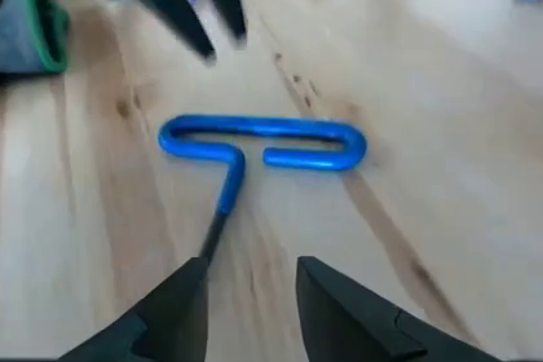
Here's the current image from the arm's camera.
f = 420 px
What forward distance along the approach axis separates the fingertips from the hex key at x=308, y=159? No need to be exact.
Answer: 0.09 m
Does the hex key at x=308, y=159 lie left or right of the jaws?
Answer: right
